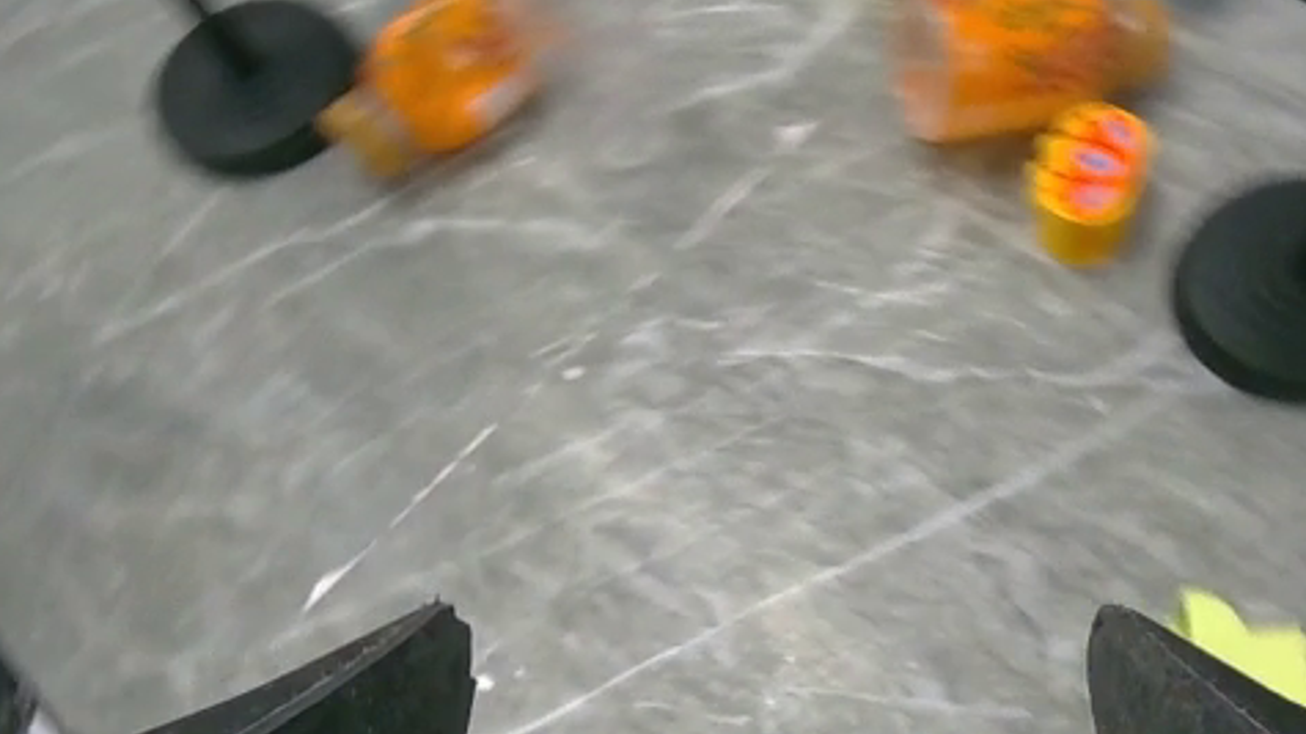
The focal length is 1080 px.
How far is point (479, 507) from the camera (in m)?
0.465
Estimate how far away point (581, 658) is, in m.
0.434
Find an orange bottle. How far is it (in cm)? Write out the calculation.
Pixel: (993, 53)
Edges: (894, 67), (1168, 41)
Apparent size = sqrt((1168 - 894)^2 + (67 - 41)^2) = 275 px
Real size: about 12.5 cm
Depth = focal length * real size / apparent size = 1080 * 12.5 / 275 = 49.1 cm
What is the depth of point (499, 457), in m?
0.474
